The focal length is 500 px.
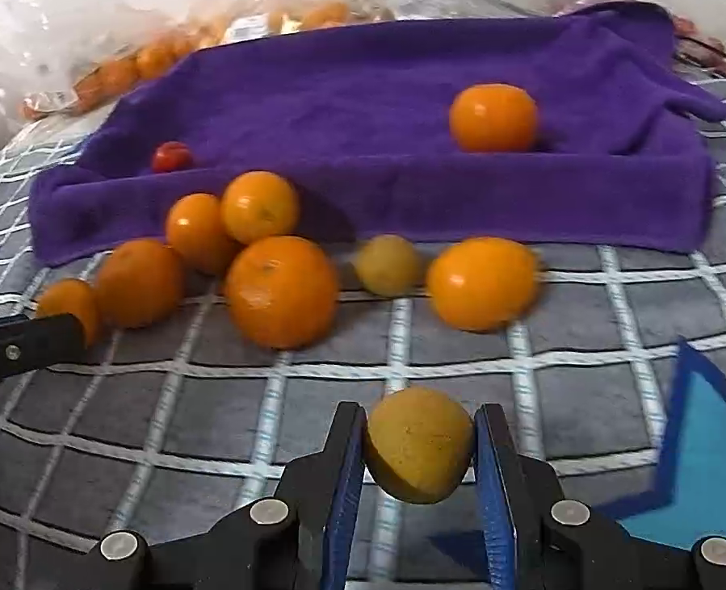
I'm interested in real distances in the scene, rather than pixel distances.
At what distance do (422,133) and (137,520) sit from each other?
23.4cm

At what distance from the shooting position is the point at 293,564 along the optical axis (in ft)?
0.23

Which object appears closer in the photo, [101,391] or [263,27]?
[101,391]

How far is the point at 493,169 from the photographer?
0.605 ft

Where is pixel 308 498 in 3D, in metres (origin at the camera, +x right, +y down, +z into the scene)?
(-0.010, 0.035, 0.081)

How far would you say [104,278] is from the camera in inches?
7.68

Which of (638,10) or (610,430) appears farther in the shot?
(638,10)

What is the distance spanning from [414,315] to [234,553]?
0.13 m

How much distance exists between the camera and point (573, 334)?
163mm

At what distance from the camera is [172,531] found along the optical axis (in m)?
0.13

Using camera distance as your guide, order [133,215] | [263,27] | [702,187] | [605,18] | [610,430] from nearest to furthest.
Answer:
[610,430]
[702,187]
[133,215]
[605,18]
[263,27]

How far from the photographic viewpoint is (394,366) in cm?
16.8

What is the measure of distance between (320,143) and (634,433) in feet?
0.73

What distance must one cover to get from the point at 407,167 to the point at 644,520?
151mm

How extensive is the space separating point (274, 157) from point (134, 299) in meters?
0.12

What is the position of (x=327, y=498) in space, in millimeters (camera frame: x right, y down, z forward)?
(-7, 35, 81)

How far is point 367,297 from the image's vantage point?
194mm

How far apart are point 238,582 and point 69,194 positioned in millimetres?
242

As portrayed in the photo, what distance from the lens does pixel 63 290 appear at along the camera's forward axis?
191 millimetres

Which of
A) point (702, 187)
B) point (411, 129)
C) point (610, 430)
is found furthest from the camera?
point (411, 129)

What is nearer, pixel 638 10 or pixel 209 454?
pixel 209 454

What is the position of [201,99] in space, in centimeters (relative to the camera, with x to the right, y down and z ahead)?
(-12.6, -14.7, 34.5)

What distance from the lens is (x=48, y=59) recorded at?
1.207 feet
